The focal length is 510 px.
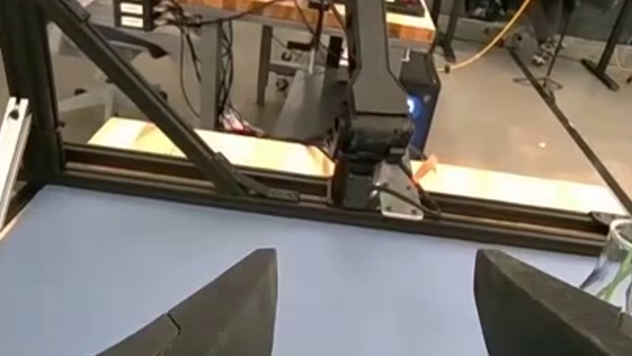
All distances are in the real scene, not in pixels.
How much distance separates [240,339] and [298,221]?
0.528 m

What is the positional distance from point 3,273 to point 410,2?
1.517 m

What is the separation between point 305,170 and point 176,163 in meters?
0.166

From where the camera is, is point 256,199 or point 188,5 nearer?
point 256,199

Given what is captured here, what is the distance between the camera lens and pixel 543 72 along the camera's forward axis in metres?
4.037

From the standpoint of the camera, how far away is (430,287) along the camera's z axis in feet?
1.740

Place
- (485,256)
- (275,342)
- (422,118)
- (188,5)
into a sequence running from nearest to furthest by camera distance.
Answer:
(485,256) → (275,342) → (188,5) → (422,118)

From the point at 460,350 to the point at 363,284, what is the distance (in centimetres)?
11.6

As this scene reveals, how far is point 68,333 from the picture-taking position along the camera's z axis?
16.91 inches

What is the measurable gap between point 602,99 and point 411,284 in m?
3.836

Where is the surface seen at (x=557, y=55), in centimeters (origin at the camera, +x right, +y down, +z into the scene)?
(212.1, -107.4, 436.6)

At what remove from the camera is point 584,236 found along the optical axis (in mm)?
623

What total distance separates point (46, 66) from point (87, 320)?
0.893 ft

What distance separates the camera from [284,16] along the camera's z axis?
5.071ft

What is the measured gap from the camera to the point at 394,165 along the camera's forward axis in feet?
2.040

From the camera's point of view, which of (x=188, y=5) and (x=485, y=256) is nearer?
(x=485, y=256)

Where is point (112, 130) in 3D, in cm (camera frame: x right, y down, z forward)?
(-28.1, -6.5, 71.8)

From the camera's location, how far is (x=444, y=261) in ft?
1.879

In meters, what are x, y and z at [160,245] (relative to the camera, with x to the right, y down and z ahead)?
(-0.161, 0.070, 0.537)

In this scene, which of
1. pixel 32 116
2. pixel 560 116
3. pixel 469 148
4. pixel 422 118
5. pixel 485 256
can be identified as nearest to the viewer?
pixel 485 256

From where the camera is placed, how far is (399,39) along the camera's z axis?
1.519m

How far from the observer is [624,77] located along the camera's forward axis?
4.179 m

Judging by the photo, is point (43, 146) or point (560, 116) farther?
point (560, 116)
